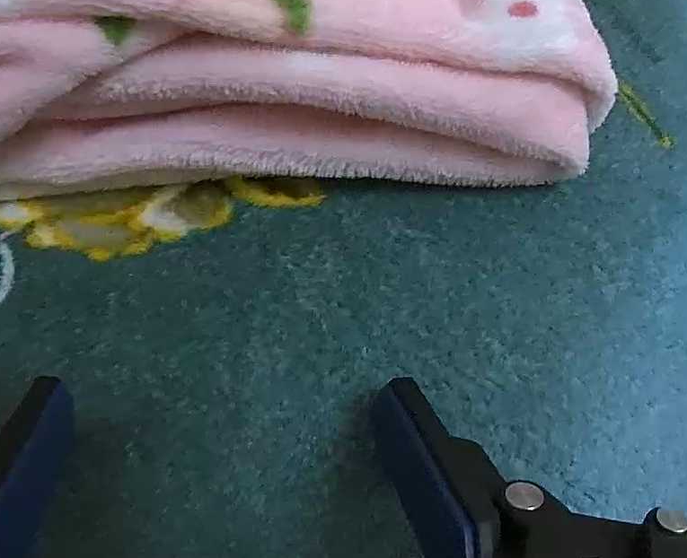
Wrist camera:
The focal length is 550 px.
Would the surface at (292,476) be more than 54 mm from the camera in this shot?
Yes
Distance of the surface at (459,431) from the lens in mm? Leave out the unit.
123
Any idea how far the surface at (440,26) is from the surface at (620,371) in mm? Leave out the unit.
102
how far away is the surface at (322,207) from the camera in this shot
I need it in mm. Leave out the unit.
148
Report the depth value at the surface at (414,508). I need it in mm. Leave out the unit.
95
how far away is the surface at (620,371) from the camera in this shot
I need it in mm. Leave out the unit.
133
